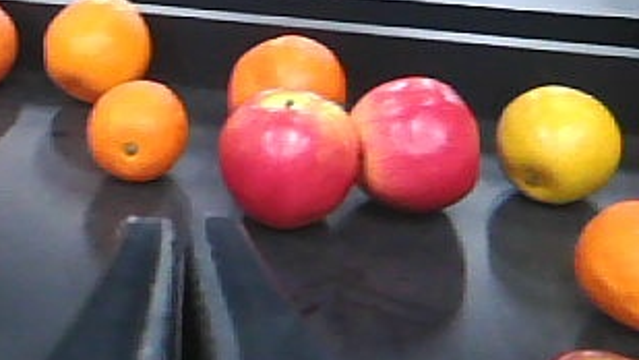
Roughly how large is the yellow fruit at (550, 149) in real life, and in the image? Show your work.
Real span: about 8.2 cm
Endpoints: (515, 185), (599, 101)
Apparent span = sqrt((599 - 515)^2 + (185 - 101)^2) = 119 px
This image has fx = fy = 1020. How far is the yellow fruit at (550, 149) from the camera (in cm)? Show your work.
Depth = focal length * real span / apparent span = 1020 * 8.2 / 119 = 70.3 cm
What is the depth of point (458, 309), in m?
0.616
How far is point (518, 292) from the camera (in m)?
0.634
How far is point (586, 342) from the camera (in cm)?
58.9
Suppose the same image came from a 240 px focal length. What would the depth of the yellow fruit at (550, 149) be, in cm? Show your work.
Depth = focal length * real span / apparent span = 240 * 8.2 / 119 = 16.5 cm
